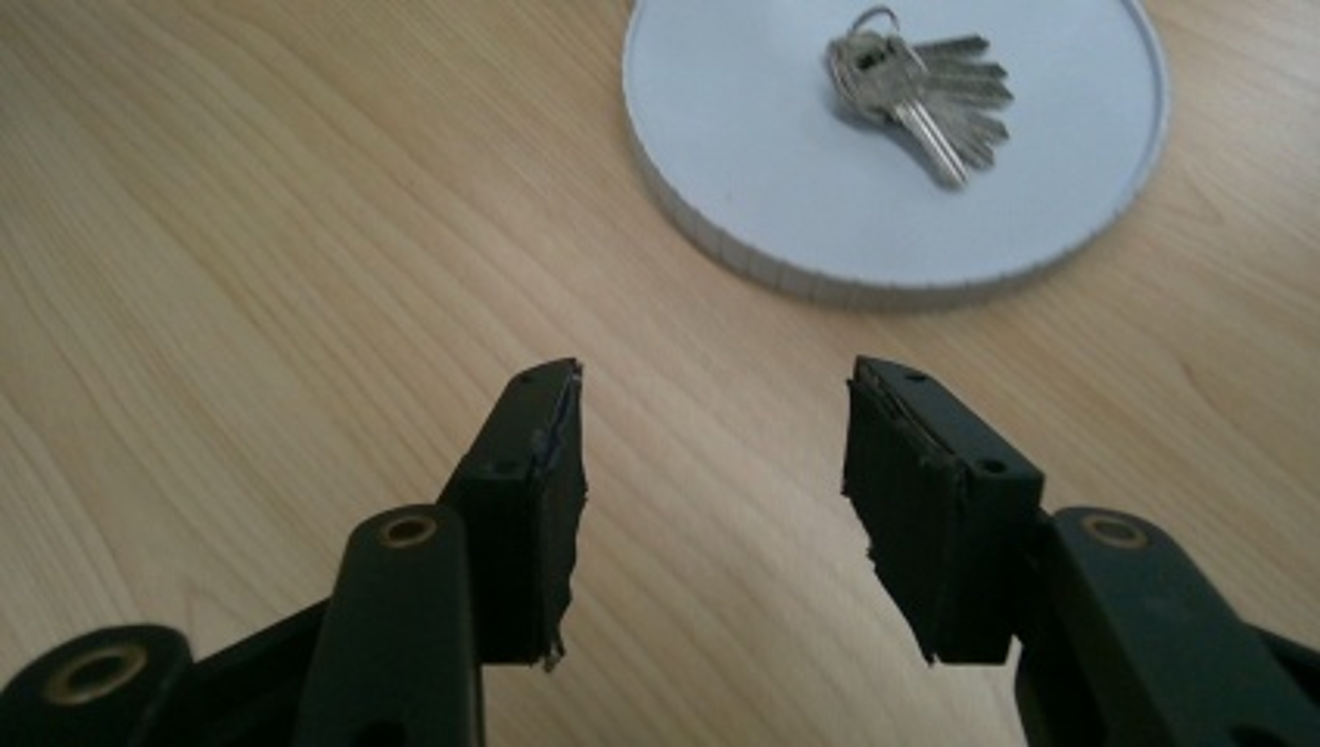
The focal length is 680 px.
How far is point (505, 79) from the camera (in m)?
0.240
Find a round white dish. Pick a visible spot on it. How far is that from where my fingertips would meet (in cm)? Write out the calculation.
Where the fingertips would meet: at (712, 412), depth ≈ 11.2 cm
Round white dish: at (733, 141), depth ≈ 20.9 cm
Forward = object depth - fingertip depth = 20.9 - 11.2 = 9.7 cm
Right of the fingertips ≈ 1.4 cm
Down from the fingertips ≈ -7.8 cm
Straight-line distance = √(forward² + right² + down²) = √(9.7² + 1.4² + (-7.8)²) = 12.5 cm
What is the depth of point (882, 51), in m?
0.207
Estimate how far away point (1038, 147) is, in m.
0.203
